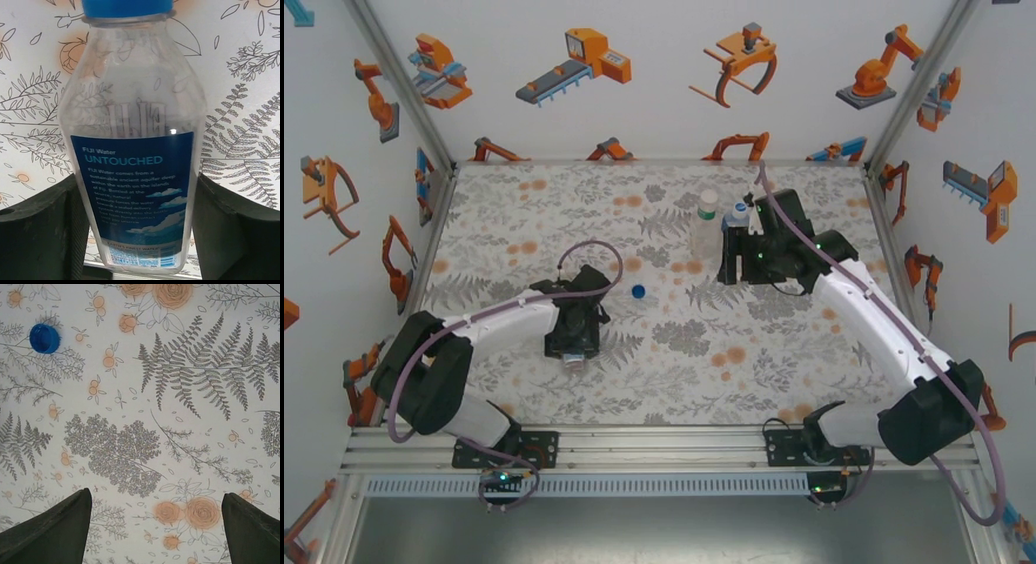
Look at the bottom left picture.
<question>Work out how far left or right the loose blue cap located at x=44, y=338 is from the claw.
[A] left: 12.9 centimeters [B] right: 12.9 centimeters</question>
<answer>[A]</answer>
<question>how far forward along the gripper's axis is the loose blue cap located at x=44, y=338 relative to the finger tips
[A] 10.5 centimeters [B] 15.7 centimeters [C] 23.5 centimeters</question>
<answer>[C]</answer>
